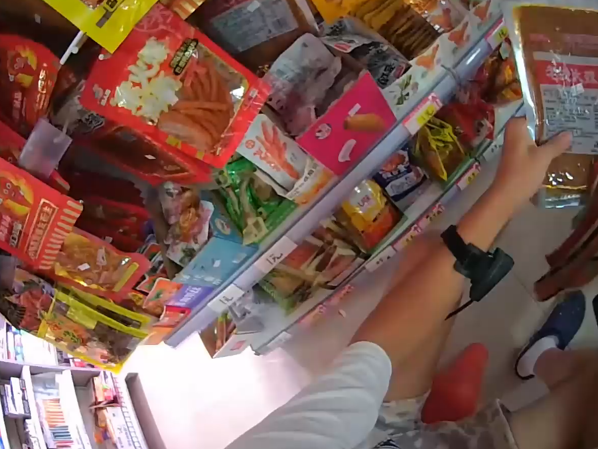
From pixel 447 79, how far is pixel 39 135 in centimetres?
63.5

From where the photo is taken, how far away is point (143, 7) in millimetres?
201

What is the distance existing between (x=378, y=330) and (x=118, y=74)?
462 mm

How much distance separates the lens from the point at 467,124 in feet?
2.27

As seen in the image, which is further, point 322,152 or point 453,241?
point 322,152

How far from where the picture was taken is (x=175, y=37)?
1.040 ft

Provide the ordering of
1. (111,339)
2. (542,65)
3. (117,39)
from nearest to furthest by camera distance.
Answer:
1. (117,39)
2. (542,65)
3. (111,339)

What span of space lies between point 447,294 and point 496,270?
0.07m

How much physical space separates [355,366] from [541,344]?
70.5cm

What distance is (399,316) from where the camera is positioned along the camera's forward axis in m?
0.37

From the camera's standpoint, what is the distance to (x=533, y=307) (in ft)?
2.50

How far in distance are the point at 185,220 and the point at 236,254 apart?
12.7cm

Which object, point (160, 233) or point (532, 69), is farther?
point (160, 233)

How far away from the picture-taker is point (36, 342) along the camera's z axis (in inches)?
47.60

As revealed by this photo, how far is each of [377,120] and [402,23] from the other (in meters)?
0.18

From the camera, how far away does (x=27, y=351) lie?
1.14 meters

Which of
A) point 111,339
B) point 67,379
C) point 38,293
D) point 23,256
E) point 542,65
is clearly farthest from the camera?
point 67,379

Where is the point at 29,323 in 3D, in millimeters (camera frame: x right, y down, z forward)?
(-554, 226, 443)

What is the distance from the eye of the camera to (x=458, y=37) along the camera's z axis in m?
0.44

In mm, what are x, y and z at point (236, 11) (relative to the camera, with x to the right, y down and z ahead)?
(-98, -340, 408)

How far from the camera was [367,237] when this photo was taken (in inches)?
31.40

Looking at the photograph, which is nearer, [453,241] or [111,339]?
[453,241]

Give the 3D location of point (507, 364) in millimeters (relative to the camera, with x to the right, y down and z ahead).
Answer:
(721, 501, 820)
